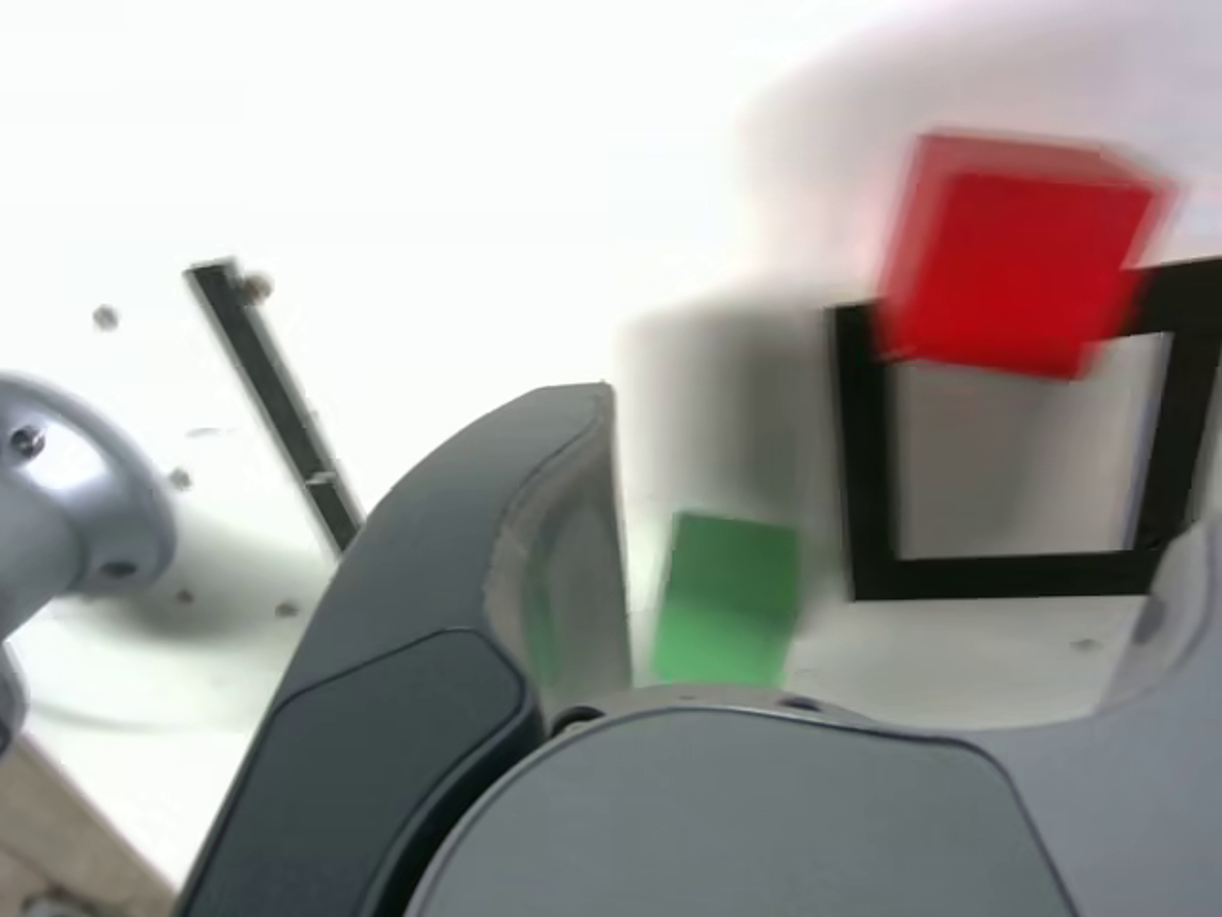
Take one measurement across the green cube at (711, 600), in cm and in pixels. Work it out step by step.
Real size: about 3.8 cm
Edge pixels: (661, 594), (797, 612)
Apparent size = sqrt((797 - 661)^2 + (612 - 594)^2) = 137 px
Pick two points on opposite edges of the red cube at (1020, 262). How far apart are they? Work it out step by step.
Real size: about 5.0 cm
Edge pixels: (1007, 372), (1036, 142)
Apparent size = sqrt((1036 - 1007)^2 + (372 - 142)^2) = 232 px
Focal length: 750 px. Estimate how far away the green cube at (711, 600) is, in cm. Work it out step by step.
Depth = focal length * real size / apparent size = 750 * 3.8 / 137 = 20.8 cm
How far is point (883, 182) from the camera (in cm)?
17.7
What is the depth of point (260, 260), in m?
0.224
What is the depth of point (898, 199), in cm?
17.8
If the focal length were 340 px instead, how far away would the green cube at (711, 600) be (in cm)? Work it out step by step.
Depth = focal length * real size / apparent size = 340 * 3.8 / 137 = 9.4 cm
